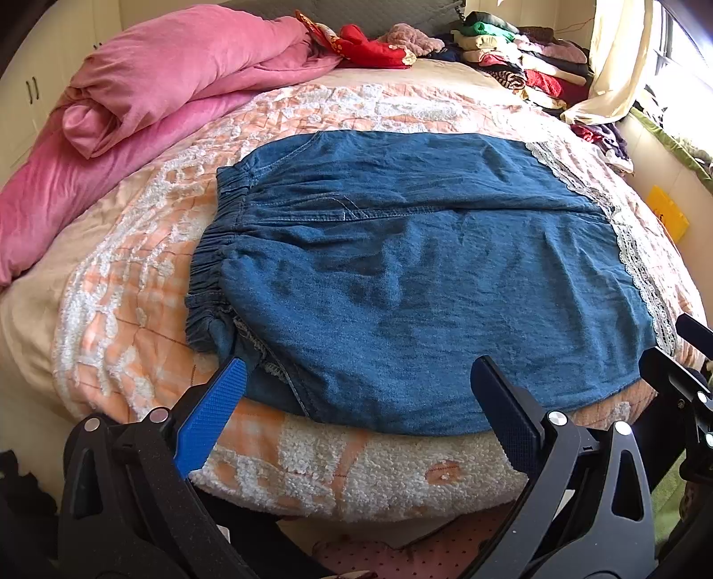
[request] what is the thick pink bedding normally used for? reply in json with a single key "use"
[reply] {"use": "keeping warm while sleeping"}
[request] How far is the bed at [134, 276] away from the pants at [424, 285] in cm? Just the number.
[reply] 25.4
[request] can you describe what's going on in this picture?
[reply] a denim garment with an elastic waistband and lace trim is laid out on a bed, with black gripper jaws reaching in from the bottom of the view. a pink duvet is bunched up on the left, and a pile of folded clothes sits at the back near a bright window.
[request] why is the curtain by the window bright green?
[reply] it isn't green, the curtain by the window is cream.
